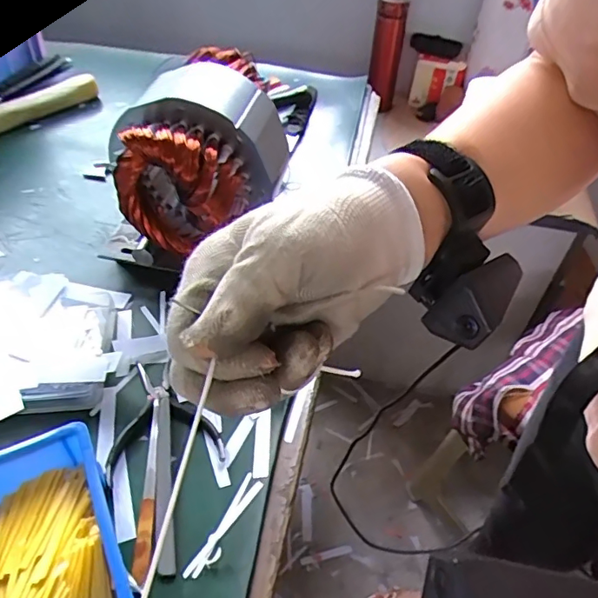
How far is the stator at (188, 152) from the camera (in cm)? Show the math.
Edge pixels: (119, 209), (273, 103)
Physical span ≈ 17.2 cm
Apparent span = √((273 − 119)² + (209 − 103)²) = 187 px
Focal length ≈ 520 px
Depth = focal length × physical span / apparent span = 520 × 17.2 / 187 = 47.8 cm
